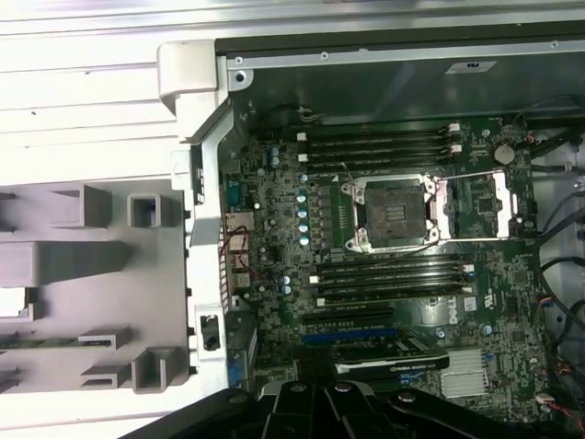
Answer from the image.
The camera's distance to the spot at column 541, row 136 is greater than its distance to the spot at column 381, row 104 by 6.3 centimeters.
The camera sees the socket near column 395, row 213 at a depth of 35.9 centimeters.
The spot at column 573, row 207 appears at a camera distance of 37.9 centimeters.
Comparing the spot at column 395, row 30 with the spot at column 56, row 425, the object at greater depth is the spot at column 56, row 425.
Straight-line distance, the socket near column 395, row 213 to the spot at column 395, row 30: 18.2 centimeters.
